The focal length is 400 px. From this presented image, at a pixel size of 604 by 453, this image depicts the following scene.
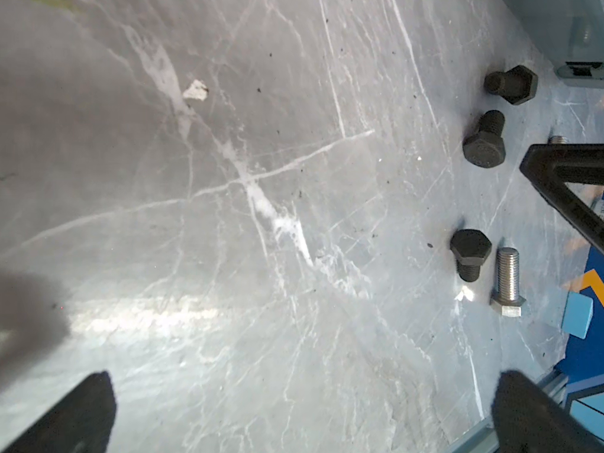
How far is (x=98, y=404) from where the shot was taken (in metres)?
0.095

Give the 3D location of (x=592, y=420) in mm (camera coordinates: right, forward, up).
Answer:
(478, 697, -291)

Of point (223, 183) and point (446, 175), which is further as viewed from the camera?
point (446, 175)

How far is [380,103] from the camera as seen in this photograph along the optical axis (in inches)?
6.96

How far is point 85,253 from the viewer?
0.356 ft

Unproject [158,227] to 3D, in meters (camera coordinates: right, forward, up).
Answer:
(-0.043, 0.120, 0.000)

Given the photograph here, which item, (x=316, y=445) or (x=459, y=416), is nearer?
(x=316, y=445)

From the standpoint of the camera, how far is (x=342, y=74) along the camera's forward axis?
15.6 centimetres

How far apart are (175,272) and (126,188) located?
31mm

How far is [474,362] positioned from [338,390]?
0.636 ft

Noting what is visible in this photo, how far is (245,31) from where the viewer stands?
121 millimetres

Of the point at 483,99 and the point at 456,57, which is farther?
the point at 483,99

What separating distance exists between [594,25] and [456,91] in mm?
97

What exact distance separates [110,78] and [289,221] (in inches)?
3.17

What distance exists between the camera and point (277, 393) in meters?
0.180

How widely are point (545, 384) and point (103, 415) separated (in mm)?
705

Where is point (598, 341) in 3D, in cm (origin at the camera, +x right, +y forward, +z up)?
(49.3, 68.6, -17.3)

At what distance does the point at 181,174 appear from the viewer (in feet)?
0.395

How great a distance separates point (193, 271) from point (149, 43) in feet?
0.219

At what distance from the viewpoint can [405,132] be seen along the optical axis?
0.647 feet

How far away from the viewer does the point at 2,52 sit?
83 mm

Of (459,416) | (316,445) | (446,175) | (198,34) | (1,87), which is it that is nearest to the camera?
(1,87)

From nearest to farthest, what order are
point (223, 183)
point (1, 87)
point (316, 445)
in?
point (1, 87) → point (223, 183) → point (316, 445)
